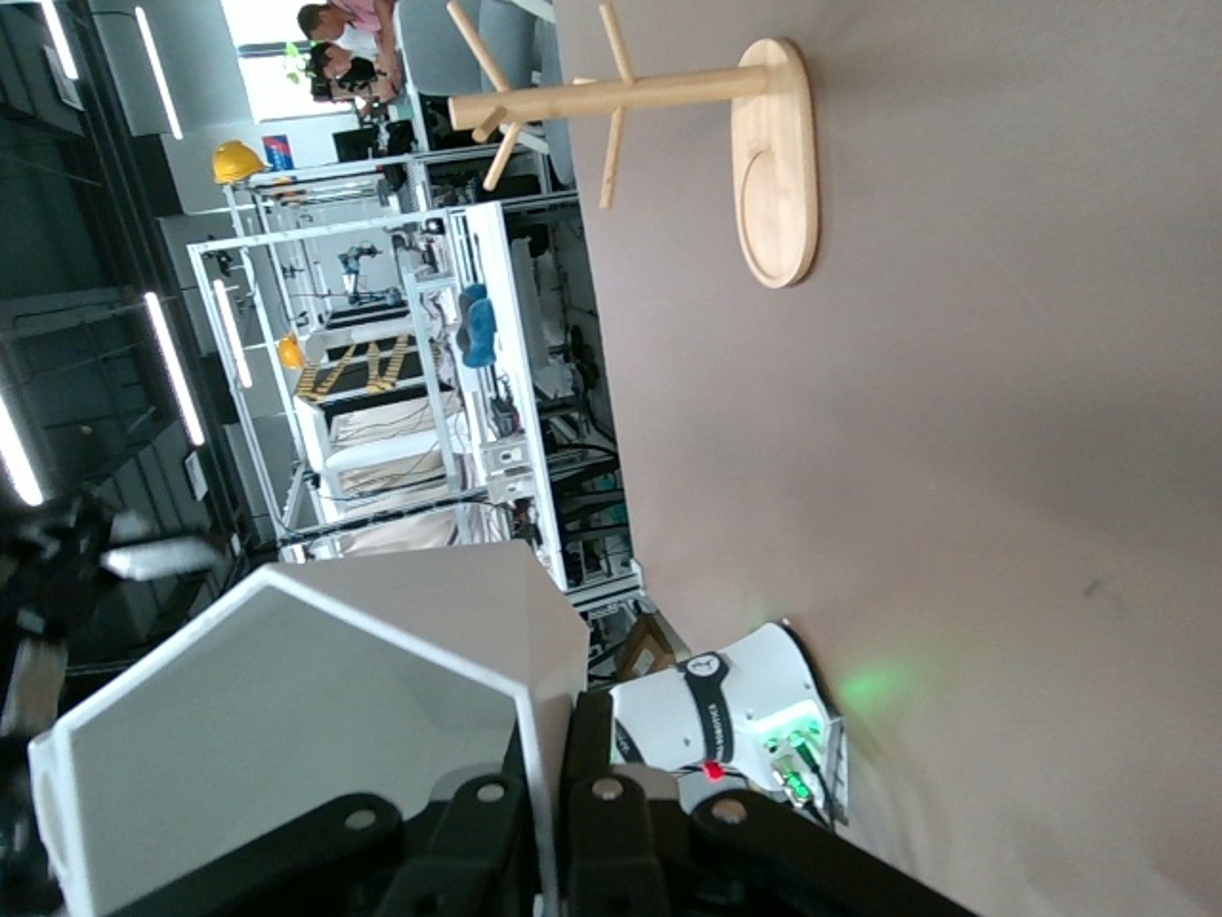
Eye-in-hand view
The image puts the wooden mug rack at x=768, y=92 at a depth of 660 millimeters.
